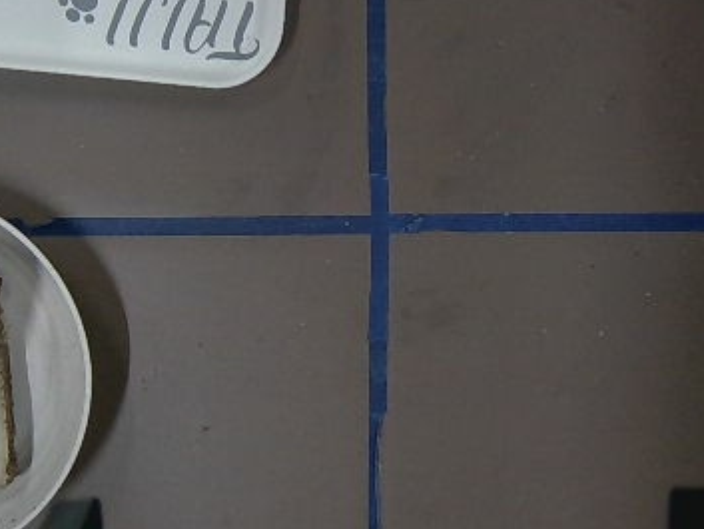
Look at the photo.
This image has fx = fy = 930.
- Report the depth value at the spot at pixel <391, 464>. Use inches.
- About 20.0 inches.
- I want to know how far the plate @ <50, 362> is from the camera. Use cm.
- Looks like 49.0 centimetres.
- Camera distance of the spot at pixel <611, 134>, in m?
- Roughly 0.488 metres from the viewpoint.
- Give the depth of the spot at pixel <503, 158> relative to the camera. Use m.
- The camera is 0.488 metres from the spot at pixel <503, 158>.
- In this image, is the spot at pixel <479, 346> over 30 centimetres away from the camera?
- yes
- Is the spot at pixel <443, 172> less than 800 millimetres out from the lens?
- yes
